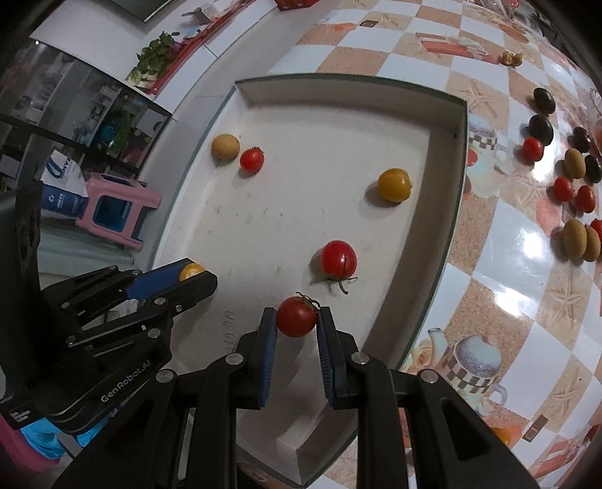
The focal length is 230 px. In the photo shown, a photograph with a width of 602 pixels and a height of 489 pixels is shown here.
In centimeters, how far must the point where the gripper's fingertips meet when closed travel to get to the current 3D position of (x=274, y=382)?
6.5

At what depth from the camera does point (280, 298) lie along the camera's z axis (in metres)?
0.162

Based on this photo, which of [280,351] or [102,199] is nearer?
[280,351]

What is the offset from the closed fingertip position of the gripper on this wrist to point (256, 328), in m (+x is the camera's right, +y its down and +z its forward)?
(-0.030, 0.017, 0.037)

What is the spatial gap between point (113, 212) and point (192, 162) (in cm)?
136.1

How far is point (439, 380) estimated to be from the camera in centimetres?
6.0

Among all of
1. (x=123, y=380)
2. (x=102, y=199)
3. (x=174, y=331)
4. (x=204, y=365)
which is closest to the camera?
(x=123, y=380)

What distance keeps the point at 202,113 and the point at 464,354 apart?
62.15 inches

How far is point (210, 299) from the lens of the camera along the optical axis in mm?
187

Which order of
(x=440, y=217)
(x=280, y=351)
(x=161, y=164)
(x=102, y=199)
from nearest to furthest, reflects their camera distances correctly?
(x=440, y=217) < (x=280, y=351) < (x=102, y=199) < (x=161, y=164)

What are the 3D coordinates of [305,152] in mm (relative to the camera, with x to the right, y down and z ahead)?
(8, -83, 172)

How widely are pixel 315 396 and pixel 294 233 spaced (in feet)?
0.390

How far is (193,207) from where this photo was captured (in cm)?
20.8

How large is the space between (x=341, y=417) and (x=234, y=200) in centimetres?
19.3

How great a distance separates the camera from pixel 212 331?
0.182 metres

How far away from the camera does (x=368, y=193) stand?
14.9 cm

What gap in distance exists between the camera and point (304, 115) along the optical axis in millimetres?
179

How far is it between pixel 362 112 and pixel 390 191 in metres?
0.085

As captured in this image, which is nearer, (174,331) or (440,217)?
(440,217)

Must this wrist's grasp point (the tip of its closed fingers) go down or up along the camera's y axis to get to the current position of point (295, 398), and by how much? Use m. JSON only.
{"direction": "down", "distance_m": 0.067}

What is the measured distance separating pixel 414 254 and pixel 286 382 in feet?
0.409

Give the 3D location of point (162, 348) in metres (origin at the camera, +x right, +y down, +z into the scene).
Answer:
(-0.065, 0.044, 0.093)

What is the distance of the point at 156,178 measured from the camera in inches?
48.60

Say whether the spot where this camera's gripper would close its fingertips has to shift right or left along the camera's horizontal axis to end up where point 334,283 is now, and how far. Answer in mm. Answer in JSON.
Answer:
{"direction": "right", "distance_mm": 24}

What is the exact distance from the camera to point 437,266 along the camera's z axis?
103 millimetres

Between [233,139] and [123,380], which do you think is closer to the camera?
[123,380]

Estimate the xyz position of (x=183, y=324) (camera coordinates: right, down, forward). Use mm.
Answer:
(-108, 65, 199)
